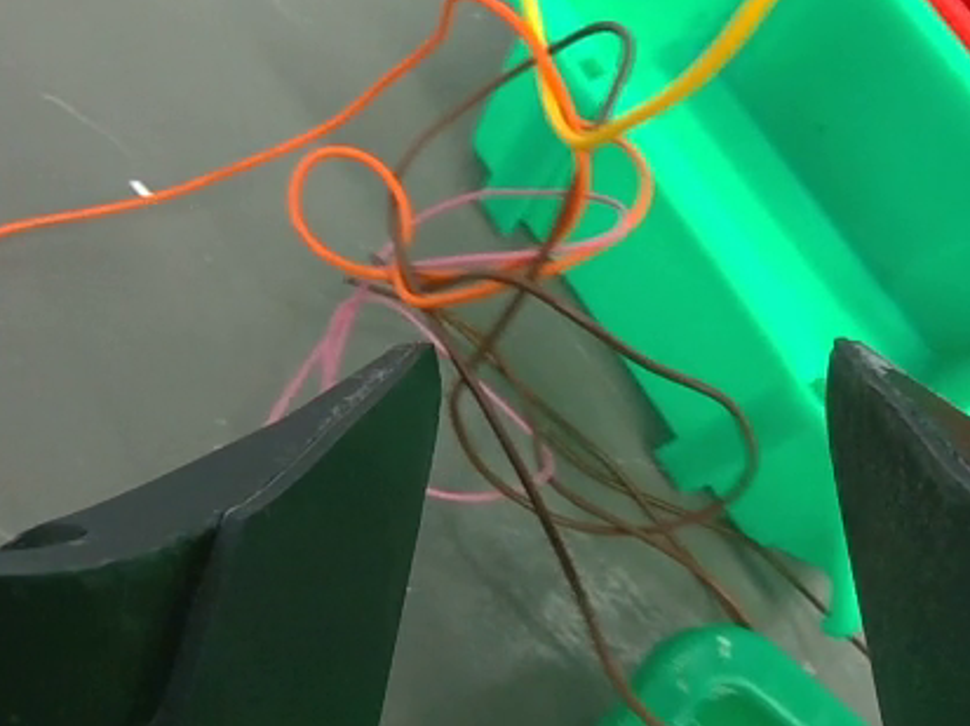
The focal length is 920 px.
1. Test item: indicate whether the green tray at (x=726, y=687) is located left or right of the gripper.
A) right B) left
A
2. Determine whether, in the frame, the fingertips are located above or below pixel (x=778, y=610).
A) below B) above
B
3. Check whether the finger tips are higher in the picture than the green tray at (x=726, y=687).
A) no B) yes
B
